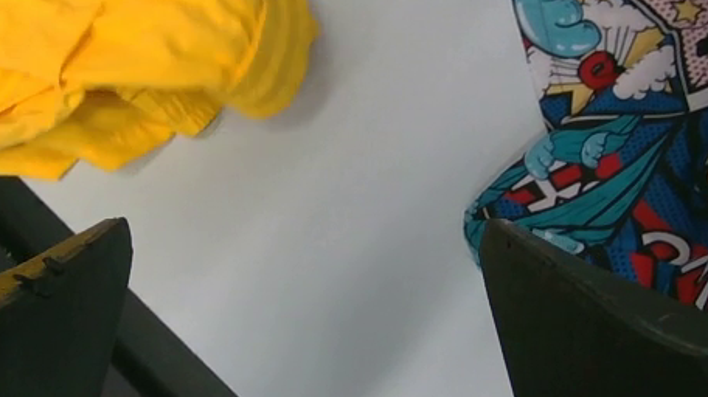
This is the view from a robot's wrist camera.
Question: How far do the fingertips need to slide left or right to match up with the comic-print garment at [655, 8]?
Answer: 23.0 cm to the right

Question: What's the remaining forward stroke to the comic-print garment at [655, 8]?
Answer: approximately 24.7 cm

